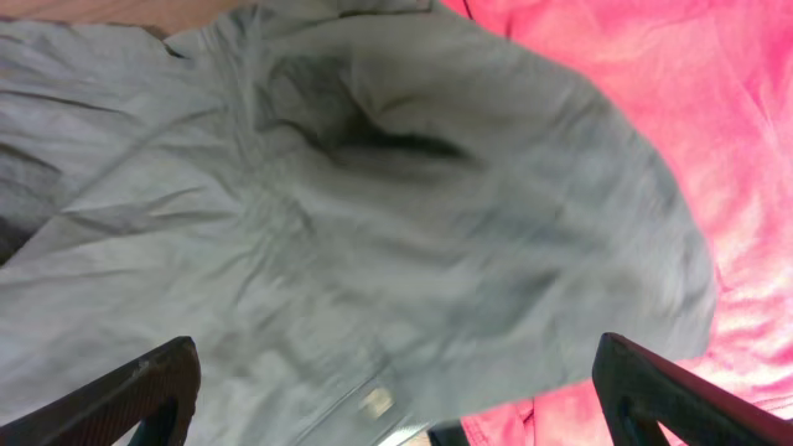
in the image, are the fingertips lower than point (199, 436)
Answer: No.
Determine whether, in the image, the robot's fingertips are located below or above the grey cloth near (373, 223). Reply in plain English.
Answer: The robot's fingertips appear below the grey cloth near (373, 223) in the image.
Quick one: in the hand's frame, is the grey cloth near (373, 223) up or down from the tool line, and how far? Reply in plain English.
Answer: It's 0.057 m down in the gripper's frame.
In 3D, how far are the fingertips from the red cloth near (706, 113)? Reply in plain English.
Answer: Approximately 0.347 m.
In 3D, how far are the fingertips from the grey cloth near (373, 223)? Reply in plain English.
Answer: Approximately 0.214 m.
